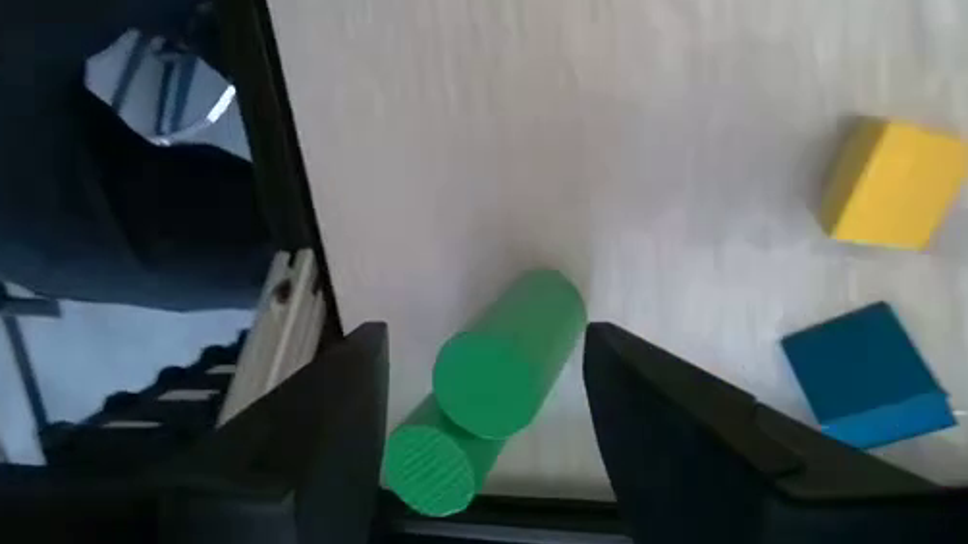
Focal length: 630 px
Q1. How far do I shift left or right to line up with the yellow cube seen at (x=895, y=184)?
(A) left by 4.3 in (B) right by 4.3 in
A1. B

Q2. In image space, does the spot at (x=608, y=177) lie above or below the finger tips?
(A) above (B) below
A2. A

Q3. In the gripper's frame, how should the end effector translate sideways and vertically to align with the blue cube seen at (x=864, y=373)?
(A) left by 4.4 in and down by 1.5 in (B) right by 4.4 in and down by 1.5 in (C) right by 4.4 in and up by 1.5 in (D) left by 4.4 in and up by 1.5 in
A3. B

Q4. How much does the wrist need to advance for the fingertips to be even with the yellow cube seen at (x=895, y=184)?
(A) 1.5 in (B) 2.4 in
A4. B

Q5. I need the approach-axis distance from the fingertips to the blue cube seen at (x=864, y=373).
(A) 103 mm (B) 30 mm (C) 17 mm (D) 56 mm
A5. D

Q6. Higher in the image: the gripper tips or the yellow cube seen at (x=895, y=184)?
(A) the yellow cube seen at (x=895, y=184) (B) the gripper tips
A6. A

